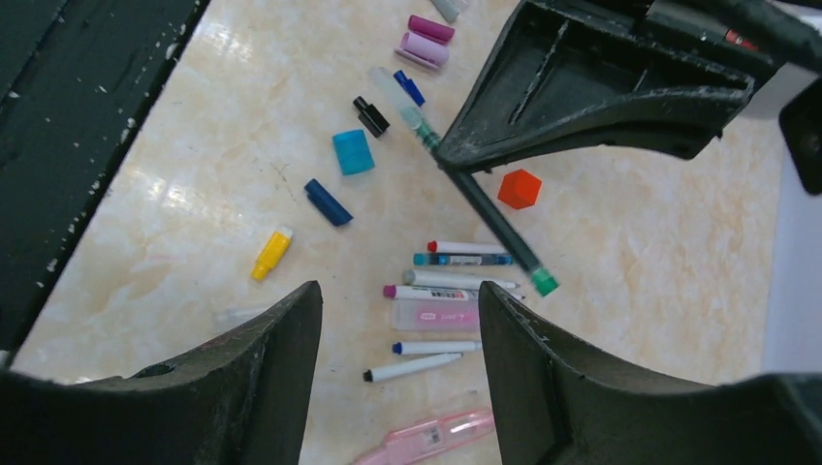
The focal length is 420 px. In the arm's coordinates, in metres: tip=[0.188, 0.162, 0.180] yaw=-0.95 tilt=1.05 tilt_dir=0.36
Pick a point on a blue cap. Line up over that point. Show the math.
Blue cap: at (327, 203)
Going straight down, the gripper lands at: (305, 289)
Offset right in the picture ≈ 0.012 m
Offset up in the picture ≈ 0.063 m
Picture right, in the arm's axes = (cos(yaw), sin(yaw)) = (cos(-0.95), sin(-0.95)) = (0.582, -0.813)
Picture up, in the arm's axes = (-sin(yaw), cos(yaw)) = (0.813, 0.582)
Move = offset right * picture right + offset up * picture up = 0.012 * (0.582, -0.813) + 0.063 * (0.813, 0.582) = (0.058, 0.027) m
Target = tip + move = (0.188, 0.162) + (0.058, 0.027) = (0.246, 0.189) m
Length of the move = sqrt(0.058^2 + 0.027^2) = 0.064 m
Lined up before moving (within 0.02 m)? 0.064 >= 0.02, so no
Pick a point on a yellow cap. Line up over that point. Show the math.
Yellow cap: at (272, 252)
Going straight down, the gripper lands at: (305, 289)
Offset right in the picture ≈ -0.025 m
Offset up in the picture ≈ 0.025 m
Picture right, in the arm's axes = (cos(yaw), sin(yaw)) = (cos(-0.95), sin(-0.95)) = (0.582, -0.813)
Picture up, in the arm's axes = (-sin(yaw), cos(yaw)) = (0.813, 0.582)
Move = offset right * picture right + offset up * picture up = -0.025 * (0.582, -0.813) + 0.025 * (0.813, 0.582) = (0.006, 0.035) m
Target = tip + move = (0.188, 0.162) + (0.006, 0.035) = (0.194, 0.197) m
Length of the move = sqrt(0.006^2 + 0.035^2) = 0.036 m
Lined up before moving (within 0.02 m)? 0.036 >= 0.02, so no
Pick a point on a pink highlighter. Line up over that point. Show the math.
Pink highlighter: at (432, 436)
Going straight down, the gripper lands at: (305, 289)
Offset right in the picture ≈ 0.095 m
Offset up in the picture ≈ -0.110 m
Picture right, in the arm's axes = (cos(yaw), sin(yaw)) = (cos(-0.95), sin(-0.95)) = (0.582, -0.813)
Picture up, in the arm's axes = (-sin(yaw), cos(yaw)) = (0.813, 0.582)
Move = offset right * picture right + offset up * picture up = 0.095 * (0.582, -0.813) + (-0.110) * (0.813, 0.582) = (-0.034, -0.141) m
Target = tip + move = (0.188, 0.162) + (-0.034, -0.141) = (0.154, 0.021) m
Length of the move = sqrt((-0.034)^2 + (-0.141)^2) = 0.145 m
Lined up before moving (within 0.02 m)? 0.145 >= 0.02, so no
